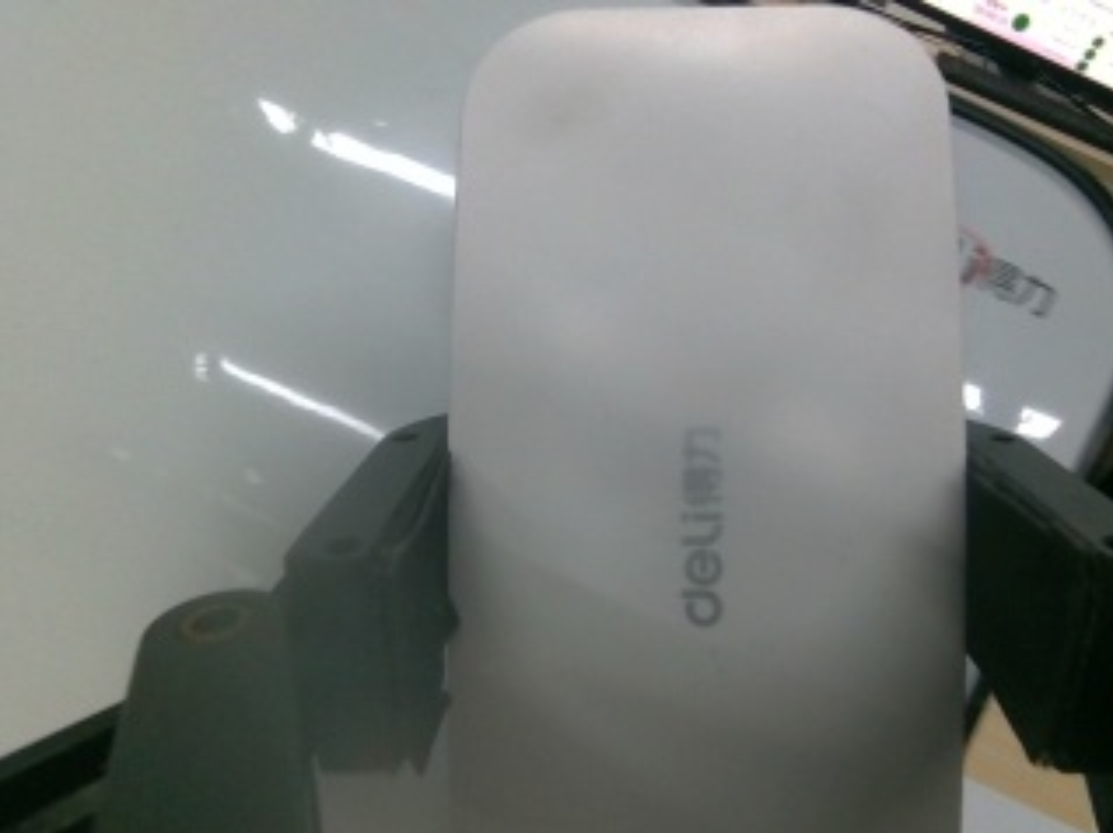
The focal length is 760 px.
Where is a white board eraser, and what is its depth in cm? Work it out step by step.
Pixel: (708, 425)
Endpoints: (449, 423), (960, 423)
Apparent size = 960 - 449 = 511 px
Physical size ~ 5.8 cm
Depth = focal length * physical size / apparent size = 760 * 5.8 / 511 = 8.6 cm
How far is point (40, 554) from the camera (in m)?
0.14
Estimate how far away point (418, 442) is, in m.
0.09
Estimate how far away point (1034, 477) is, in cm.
8.0
